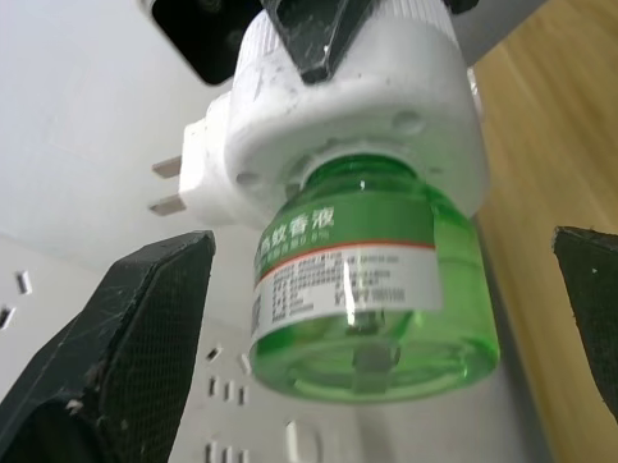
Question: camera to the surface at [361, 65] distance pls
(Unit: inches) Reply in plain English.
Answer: The surface at [361, 65] is at a depth of 3.4 in.

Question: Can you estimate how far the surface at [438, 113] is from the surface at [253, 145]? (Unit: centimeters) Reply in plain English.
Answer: The vector from the surface at [253, 145] to the surface at [438, 113] has a length of 3.4 cm.

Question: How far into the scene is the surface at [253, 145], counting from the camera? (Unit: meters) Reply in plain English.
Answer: The surface at [253, 145] has a depth from the camera of 0.093 m.

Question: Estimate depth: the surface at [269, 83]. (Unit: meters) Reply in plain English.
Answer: Looking through the camera, the surface at [269, 83] is about 0.092 m away.

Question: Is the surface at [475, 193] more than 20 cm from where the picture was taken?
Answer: no

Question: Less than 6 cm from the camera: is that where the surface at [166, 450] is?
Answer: no

